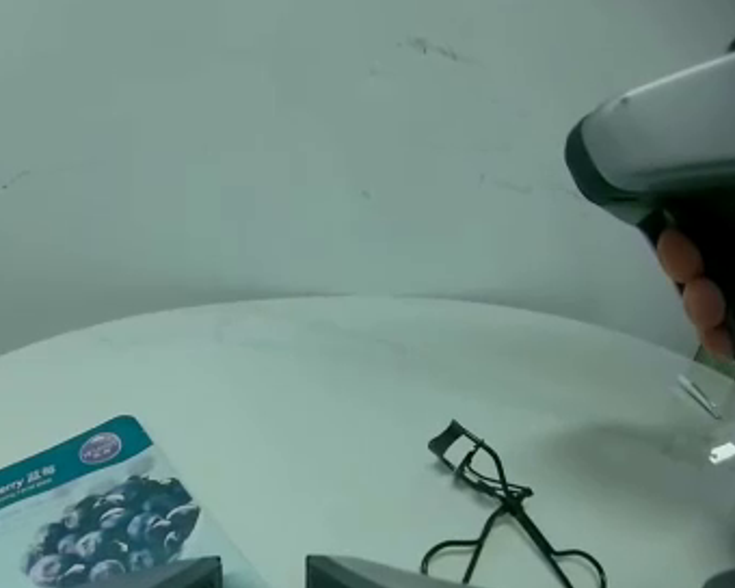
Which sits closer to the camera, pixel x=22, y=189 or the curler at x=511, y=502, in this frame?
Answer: The curler at x=511, y=502.
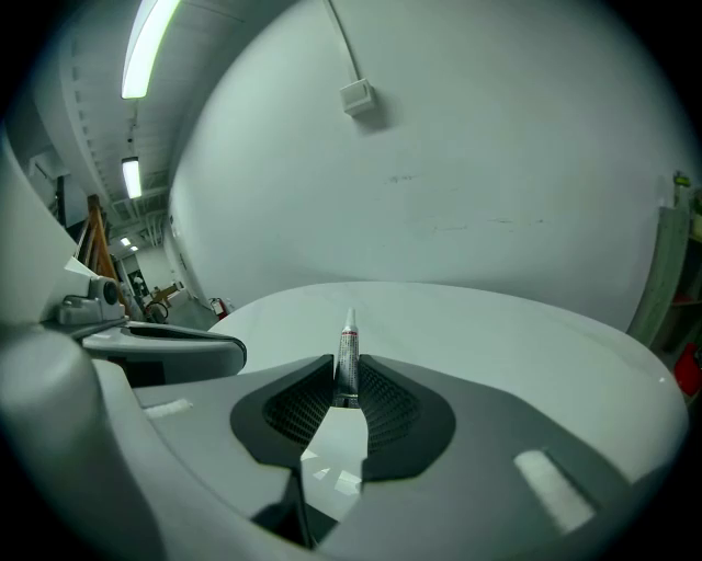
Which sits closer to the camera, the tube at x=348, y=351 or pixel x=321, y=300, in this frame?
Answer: The tube at x=348, y=351.
